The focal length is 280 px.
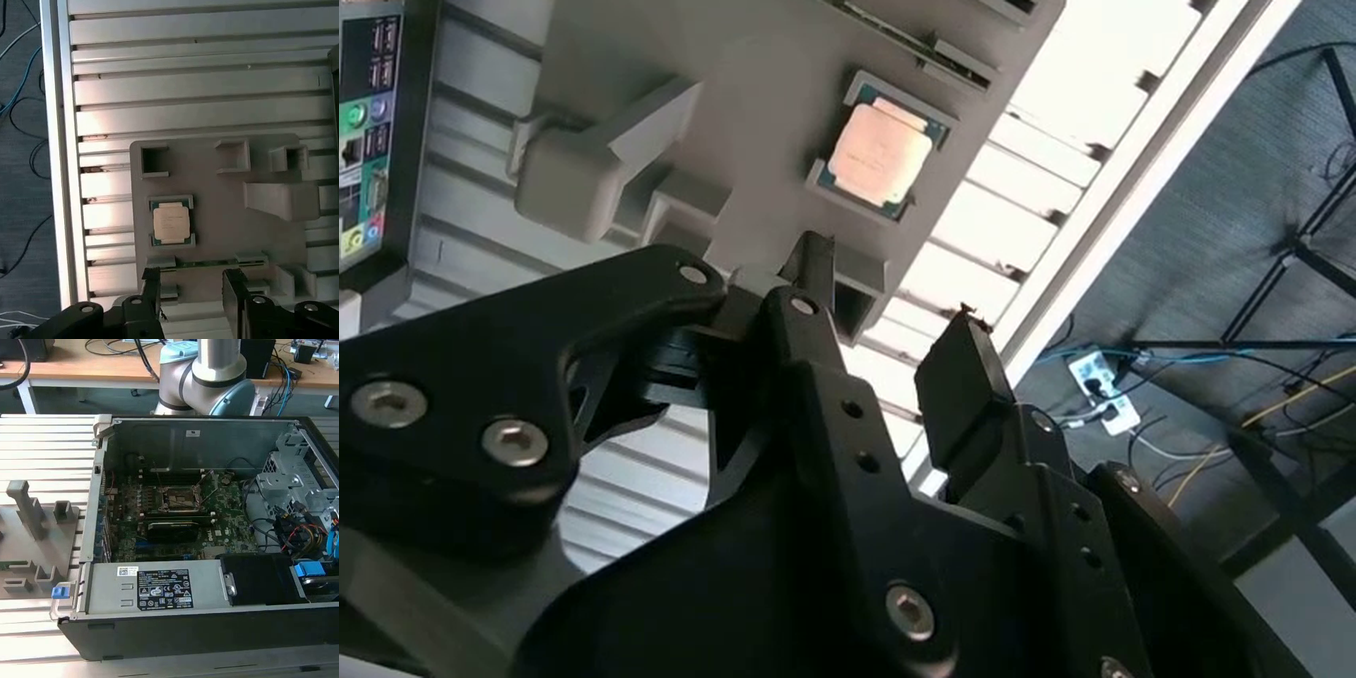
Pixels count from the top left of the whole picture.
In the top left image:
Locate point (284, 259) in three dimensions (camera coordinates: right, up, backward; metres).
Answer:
(0.148, -0.115, -0.351)

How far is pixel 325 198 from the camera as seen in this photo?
0.359 meters

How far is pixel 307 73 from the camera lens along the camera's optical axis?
0.364 metres

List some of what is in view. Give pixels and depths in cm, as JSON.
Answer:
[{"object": "grey tray", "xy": [233, 212], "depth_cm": 35.1}, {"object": "cpu", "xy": [171, 221], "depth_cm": 33.6}]

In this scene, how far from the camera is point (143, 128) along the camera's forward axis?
360mm

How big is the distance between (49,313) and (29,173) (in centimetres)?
59.7

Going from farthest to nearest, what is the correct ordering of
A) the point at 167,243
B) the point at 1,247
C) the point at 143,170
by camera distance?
the point at 1,247 > the point at 167,243 > the point at 143,170

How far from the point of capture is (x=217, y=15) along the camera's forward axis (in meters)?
0.366

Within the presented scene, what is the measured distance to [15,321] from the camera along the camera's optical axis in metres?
1.167

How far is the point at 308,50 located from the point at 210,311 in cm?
36.6

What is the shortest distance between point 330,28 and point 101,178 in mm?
361

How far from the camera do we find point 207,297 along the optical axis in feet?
1.143

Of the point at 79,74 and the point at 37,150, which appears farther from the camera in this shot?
the point at 37,150

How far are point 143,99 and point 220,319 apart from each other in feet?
0.987

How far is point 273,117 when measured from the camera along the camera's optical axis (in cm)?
36.2

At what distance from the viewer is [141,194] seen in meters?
0.351

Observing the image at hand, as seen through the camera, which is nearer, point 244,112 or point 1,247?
point 244,112

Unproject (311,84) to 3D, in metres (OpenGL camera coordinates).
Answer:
(0.188, 0.112, -0.363)
